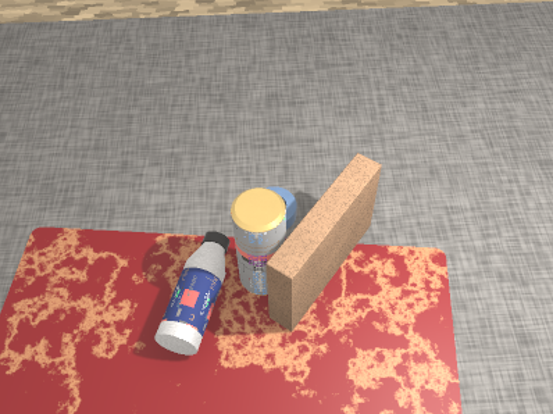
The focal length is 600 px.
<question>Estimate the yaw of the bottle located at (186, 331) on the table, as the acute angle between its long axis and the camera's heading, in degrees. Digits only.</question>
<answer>17</answer>
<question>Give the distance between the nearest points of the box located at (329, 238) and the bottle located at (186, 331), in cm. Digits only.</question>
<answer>5.8</answer>
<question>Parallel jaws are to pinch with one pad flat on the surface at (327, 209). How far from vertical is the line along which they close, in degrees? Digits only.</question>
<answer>0</answer>
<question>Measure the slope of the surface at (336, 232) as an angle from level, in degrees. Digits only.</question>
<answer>89</answer>
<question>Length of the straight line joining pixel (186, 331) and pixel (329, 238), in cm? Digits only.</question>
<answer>17.0</answer>
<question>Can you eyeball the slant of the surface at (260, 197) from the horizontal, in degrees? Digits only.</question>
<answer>0</answer>
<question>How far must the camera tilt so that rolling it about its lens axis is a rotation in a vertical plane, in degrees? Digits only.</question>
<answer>54</answer>
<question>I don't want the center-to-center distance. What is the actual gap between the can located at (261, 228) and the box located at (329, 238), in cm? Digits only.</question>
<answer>1.0</answer>
